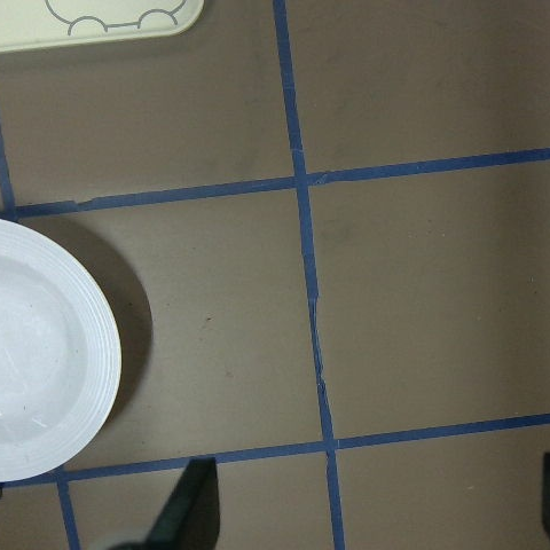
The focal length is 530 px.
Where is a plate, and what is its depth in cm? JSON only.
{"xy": [42, 331], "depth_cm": 45.9}
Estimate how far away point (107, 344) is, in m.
0.434
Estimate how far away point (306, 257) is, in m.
0.462
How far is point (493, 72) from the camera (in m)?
0.447
